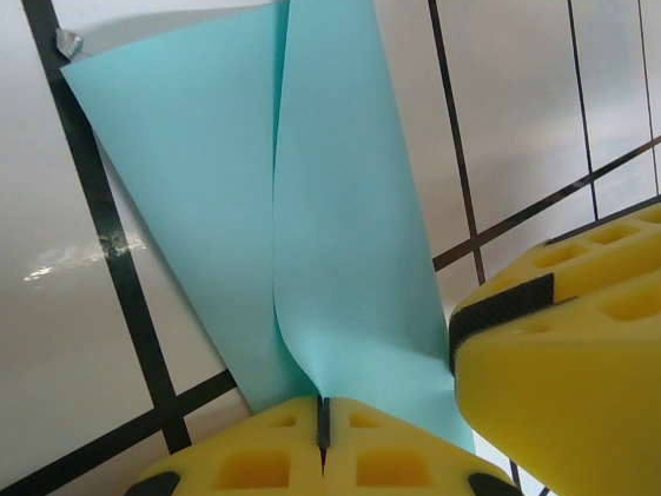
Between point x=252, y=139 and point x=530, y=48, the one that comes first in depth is point x=252, y=139.
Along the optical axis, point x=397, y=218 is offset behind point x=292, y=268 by 20 mm.
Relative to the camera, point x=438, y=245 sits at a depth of 129 mm.
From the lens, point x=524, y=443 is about 73 mm away.
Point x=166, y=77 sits 77 mm from the camera.
